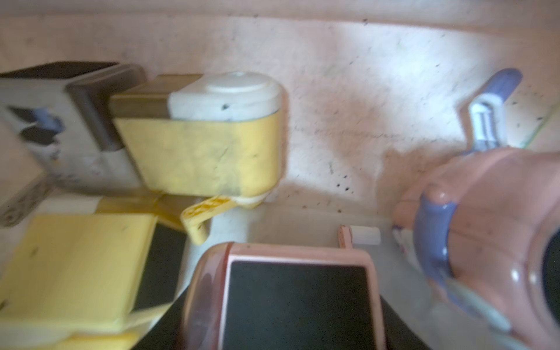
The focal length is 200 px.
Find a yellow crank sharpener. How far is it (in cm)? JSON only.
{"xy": [199, 125], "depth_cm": 10.0}
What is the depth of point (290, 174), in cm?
15.3
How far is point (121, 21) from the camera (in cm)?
11.9
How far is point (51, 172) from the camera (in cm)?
12.1
